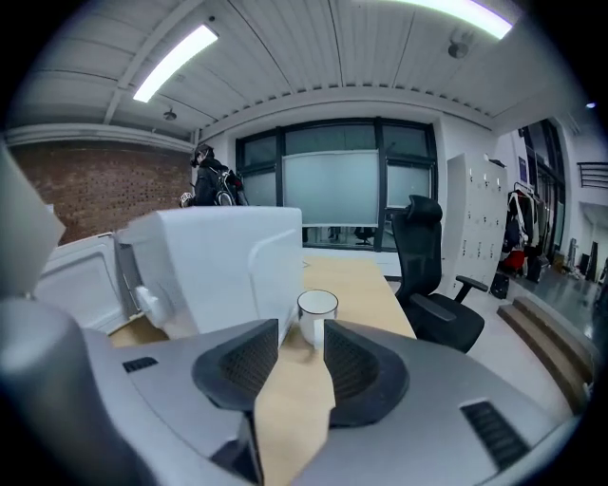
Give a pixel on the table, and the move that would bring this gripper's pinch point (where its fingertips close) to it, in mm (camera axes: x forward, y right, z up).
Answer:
(357, 284), offset (437, 218, -98)

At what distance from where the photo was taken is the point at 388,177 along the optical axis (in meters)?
2.102

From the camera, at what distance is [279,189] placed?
2529mm

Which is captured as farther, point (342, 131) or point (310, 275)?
point (342, 131)

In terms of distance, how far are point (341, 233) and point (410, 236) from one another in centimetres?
177.6

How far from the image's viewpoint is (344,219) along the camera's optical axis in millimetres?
2461

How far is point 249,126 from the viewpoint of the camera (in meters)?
2.077

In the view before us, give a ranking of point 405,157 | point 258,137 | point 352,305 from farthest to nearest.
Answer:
point 258,137 > point 405,157 > point 352,305

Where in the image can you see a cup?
[316, 308]

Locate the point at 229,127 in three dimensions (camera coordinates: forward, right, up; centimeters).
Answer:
(206.7, -141.4, 224.1)

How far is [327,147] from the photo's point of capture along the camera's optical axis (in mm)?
2237

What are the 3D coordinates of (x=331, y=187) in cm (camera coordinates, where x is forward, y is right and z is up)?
(237.8, 46.1, 103.0)

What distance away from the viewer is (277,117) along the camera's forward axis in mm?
1924

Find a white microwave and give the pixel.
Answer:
[214, 262]

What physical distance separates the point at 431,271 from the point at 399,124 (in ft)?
8.528

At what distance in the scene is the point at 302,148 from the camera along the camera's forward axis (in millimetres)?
2331

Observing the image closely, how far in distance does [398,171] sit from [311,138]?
64.80 inches

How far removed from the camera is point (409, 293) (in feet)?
2.626

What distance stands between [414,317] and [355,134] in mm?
2773

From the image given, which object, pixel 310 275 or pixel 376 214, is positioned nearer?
pixel 310 275
